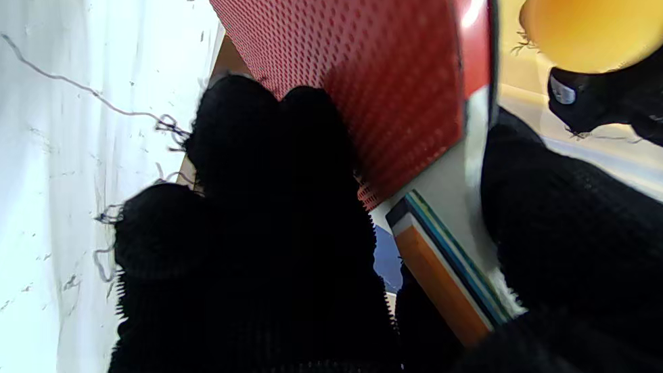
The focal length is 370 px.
- Is it the spot at pixel (x=627, y=153) or the spot at pixel (x=270, y=340) that's closer to the camera?
- Pretty sure it's the spot at pixel (x=270, y=340).
- Is it the spot at pixel (x=170, y=205) or the spot at pixel (x=40, y=311) that's closer to the camera?
- Pretty sure it's the spot at pixel (x=170, y=205).
- Is it the spot at pixel (x=93, y=231) or the spot at pixel (x=215, y=118) that's closer to the camera?
- Pretty sure it's the spot at pixel (x=215, y=118).
- Is it more than 4 centimeters from the camera to the spot at pixel (x=454, y=146)?
- Yes
